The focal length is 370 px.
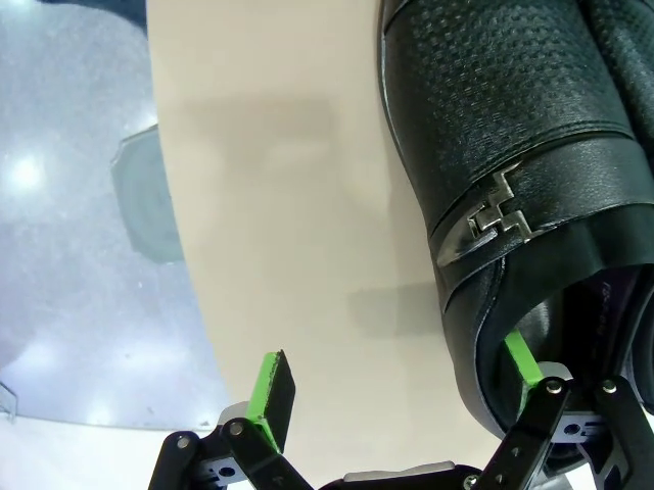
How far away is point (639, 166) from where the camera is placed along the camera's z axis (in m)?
0.086

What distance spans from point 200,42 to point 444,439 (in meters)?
0.299

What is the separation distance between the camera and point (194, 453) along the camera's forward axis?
8.6 centimetres

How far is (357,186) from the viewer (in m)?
0.174

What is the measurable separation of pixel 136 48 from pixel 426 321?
3.737 feet

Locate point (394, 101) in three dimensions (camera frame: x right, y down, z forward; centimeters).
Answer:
(2.7, -6.1, 14.2)

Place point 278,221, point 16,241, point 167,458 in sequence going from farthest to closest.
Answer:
point 16,241 > point 278,221 > point 167,458

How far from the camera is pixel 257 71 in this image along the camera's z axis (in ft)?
0.498

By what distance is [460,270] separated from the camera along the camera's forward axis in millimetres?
122

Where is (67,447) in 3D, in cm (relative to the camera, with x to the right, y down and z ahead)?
(-148.6, 112.4, 152.0)

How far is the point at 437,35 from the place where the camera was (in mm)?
114

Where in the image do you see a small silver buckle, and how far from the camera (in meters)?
(498, 213), 0.105 meters

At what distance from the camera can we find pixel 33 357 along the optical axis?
129.4 centimetres

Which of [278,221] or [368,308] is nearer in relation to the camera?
[278,221]

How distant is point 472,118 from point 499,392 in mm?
99

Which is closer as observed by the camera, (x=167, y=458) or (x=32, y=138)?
(x=167, y=458)

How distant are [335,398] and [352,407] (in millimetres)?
15

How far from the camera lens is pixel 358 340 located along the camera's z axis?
20.7 centimetres
